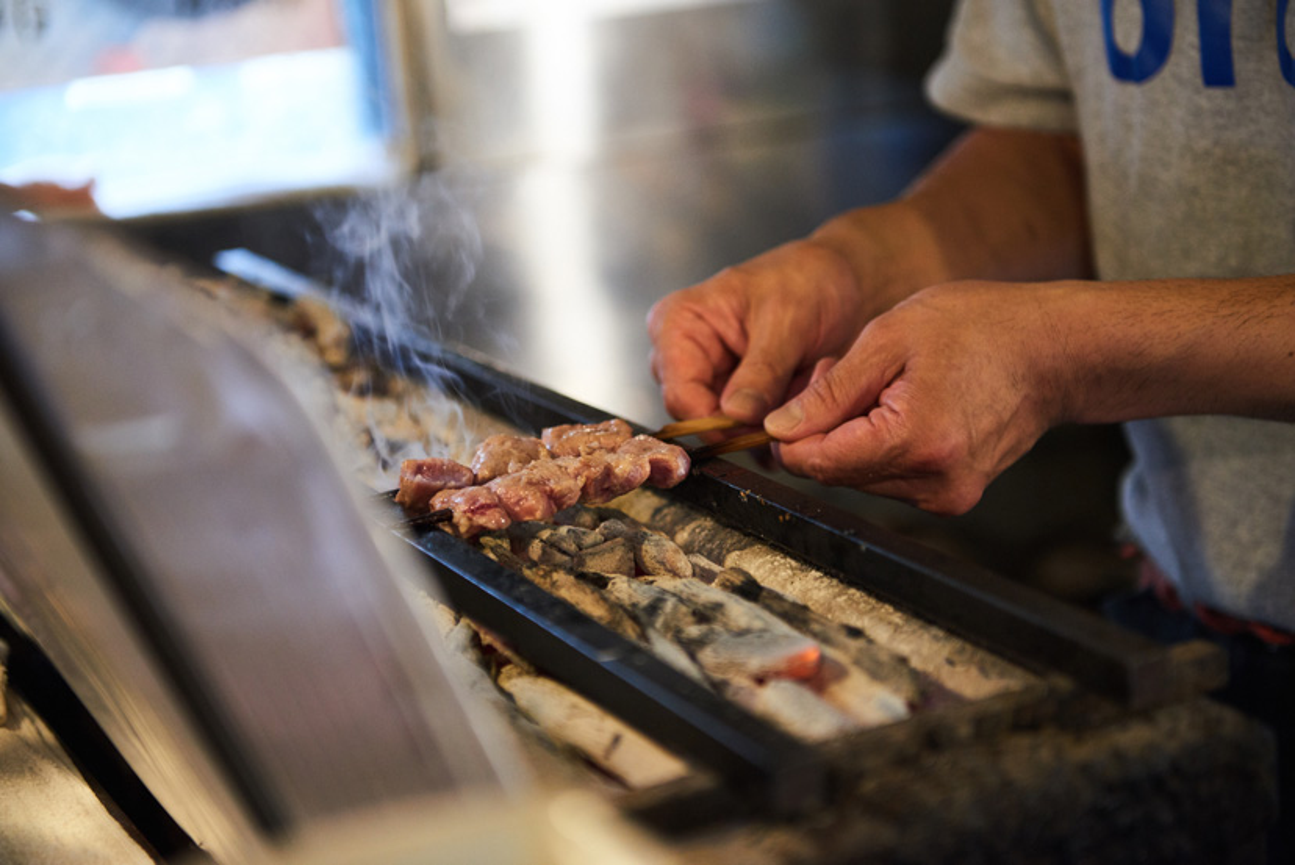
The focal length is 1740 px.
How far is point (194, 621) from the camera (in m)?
0.510
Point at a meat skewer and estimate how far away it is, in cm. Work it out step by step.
Position in the image: (537, 476)
Edges: (396, 501), (684, 451)
Size in pixels = sqrt((684 - 396)^2 + (501 - 451)^2) = 292 px
Actual size ≈ 12.2 cm
Distance from the camera = focal length * actual size / size in pixels = 1740 * 12.2 / 292 = 72.7 cm
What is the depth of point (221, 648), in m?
0.509
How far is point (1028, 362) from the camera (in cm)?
71.5
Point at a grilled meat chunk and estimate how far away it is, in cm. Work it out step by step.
Position in the image: (585, 437)
Edges: (545, 443), (632, 432)
Size in pixels = sqrt((632 - 545)^2 + (443 - 432)^2) = 88 px
Actual size ≈ 3.9 cm
Distance from the camera = focal length * actual size / size in pixels = 1740 * 3.9 / 88 = 77.1 cm
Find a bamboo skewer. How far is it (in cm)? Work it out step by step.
Position in the image: (696, 427)
Edges: (648, 434), (748, 424)
Size in pixels = sqrt((748 - 648)^2 + (434 - 424)^2) = 100 px
Actual size ≈ 4.5 cm
Distance from the camera = focal length * actual size / size in pixels = 1740 * 4.5 / 100 = 78.3 cm
